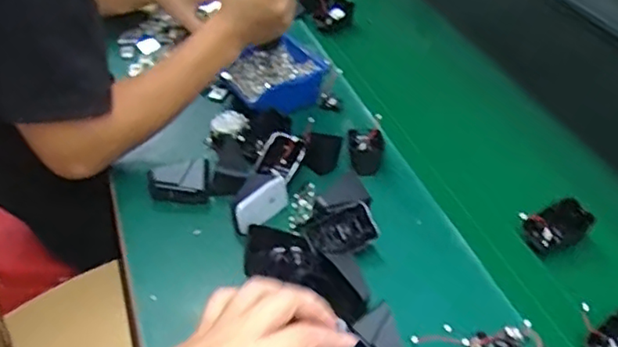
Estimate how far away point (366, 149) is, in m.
0.74
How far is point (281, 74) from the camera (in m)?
0.80
